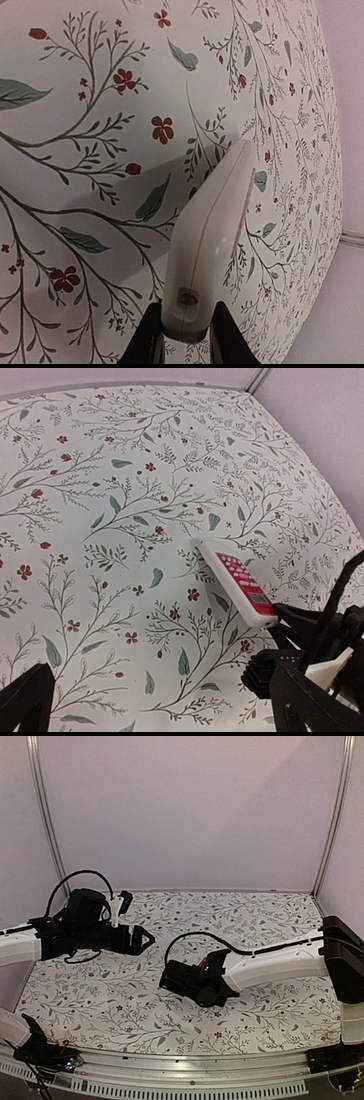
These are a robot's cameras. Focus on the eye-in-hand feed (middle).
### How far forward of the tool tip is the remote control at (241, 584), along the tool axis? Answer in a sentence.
Ignoring sideways offset, the remote control at (241, 584) is ahead of the fingertips along the approach axis by 17.7 centimetres.

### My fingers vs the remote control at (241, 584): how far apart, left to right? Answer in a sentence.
Taken left-right from the claw, the remote control at (241, 584) is located 8.8 centimetres to the right.

